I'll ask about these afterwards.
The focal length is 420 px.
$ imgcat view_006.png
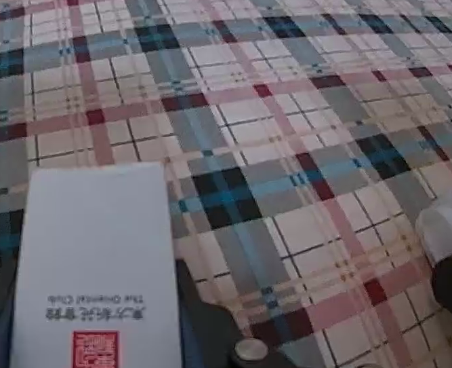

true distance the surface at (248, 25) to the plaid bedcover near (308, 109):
8 cm
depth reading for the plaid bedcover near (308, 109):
20 cm
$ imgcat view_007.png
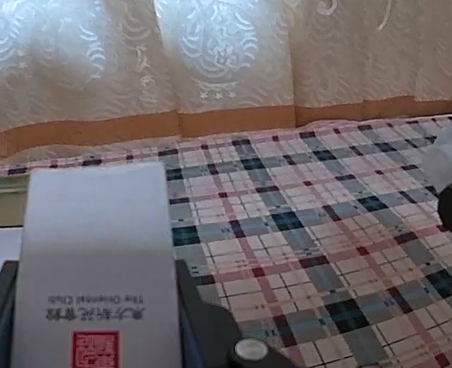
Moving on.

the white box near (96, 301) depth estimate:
9 cm
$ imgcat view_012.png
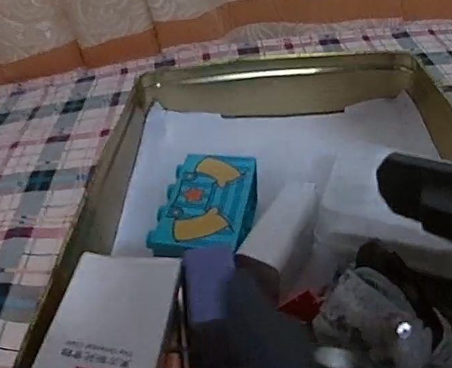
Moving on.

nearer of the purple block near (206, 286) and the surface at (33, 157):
the purple block near (206, 286)
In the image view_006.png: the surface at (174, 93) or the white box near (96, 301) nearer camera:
the white box near (96, 301)
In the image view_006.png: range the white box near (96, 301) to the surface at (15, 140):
10 cm
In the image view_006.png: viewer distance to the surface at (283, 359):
8 cm
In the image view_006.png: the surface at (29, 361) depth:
8 cm
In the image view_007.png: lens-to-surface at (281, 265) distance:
28 cm
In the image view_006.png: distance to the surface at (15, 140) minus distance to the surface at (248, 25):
-8 cm
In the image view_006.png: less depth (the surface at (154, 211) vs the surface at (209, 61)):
the surface at (154, 211)
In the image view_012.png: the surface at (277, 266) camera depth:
16 cm
